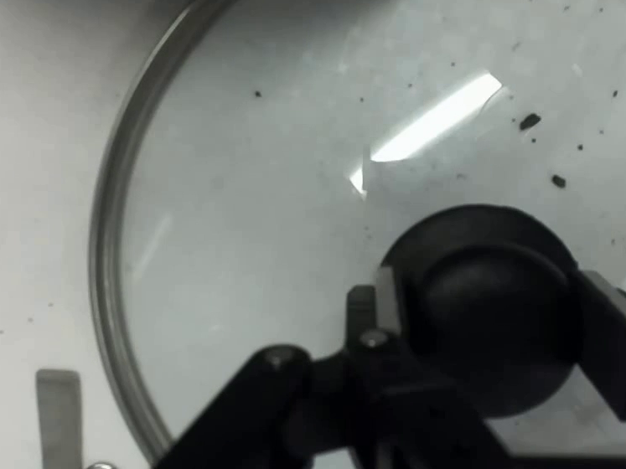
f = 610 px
Query: Determine the distance from the lid located at (x=461, y=183) to the spot at (x=12, y=450). I need it in centimetres.
Result: 19.8 cm.
Query: Can you tell how far the spot at (x=59, y=90) is from the camera in centimetres?
Result: 22.3 cm.
Query: What's the camera depth reading for the knob located at (x=499, y=296) in centimetres?
Result: 15.3 cm.
Query: closer one? the spot at (x=407, y=399) / the spot at (x=12, y=450)
Result: The spot at (x=407, y=399).
Query: What margin of depth does the spot at (x=115, y=363) have over the spot at (x=304, y=456) in centimetres?
Result: 10.8 cm.
Query: How far does the camera sit from the lid located at (x=461, y=183) in centimetres?
Result: 20.6 cm.
Query: How far does the camera sit from the spot at (x=175, y=248) in centimetres?
Result: 22.3 cm.
